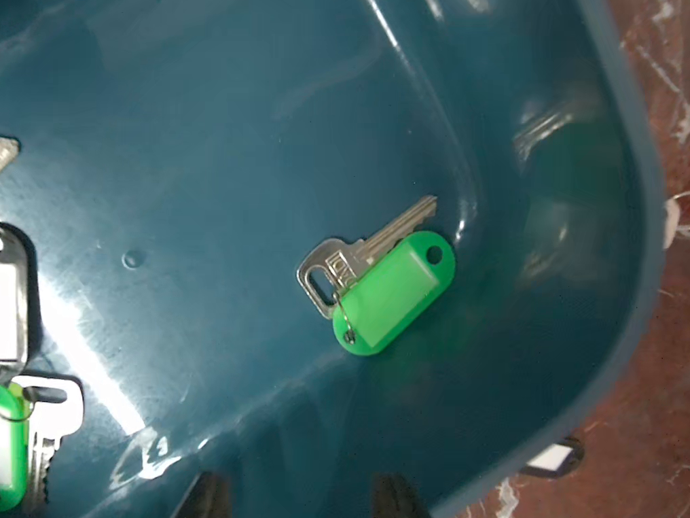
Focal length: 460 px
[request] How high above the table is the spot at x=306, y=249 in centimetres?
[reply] 0.0
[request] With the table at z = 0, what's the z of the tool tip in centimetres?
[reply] 7.3
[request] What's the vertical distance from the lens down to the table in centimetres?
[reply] 15.3
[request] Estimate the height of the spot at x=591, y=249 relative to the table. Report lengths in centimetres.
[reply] 5.5
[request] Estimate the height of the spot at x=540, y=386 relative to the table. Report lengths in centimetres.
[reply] 6.1
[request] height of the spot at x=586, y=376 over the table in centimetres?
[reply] 6.6
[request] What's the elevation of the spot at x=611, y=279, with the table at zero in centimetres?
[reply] 6.2
